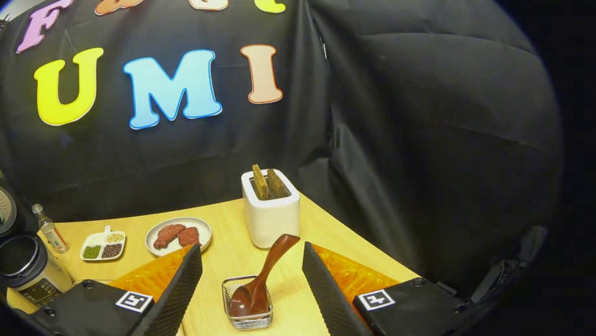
Based on this photo, what's the distance between the chopstick holder at (248, 306) and point (101, 177)? (in millimeters) Just the number.
=> 709
Give the depth of the chopstick holder at (248, 306) relative to the camera. (in millimeters) Just the number.
=> 250
Is it point (101, 177) or point (336, 50) that's farther from the camera?
=> point (336, 50)
How far into the scene is the toaster at (270, 215), counting from the camera? (in millimeters) Just the number.
=> 458
What's the distance to point (93, 212) from the camera position? (in millimeters) Just the number.
=> 489
How far does the camera sit from point (361, 84)? (in millimeters) Just the number.
=> 842
How far off is point (343, 211) from whoever took this picture? (in millimeters) Just the number.
=> 991
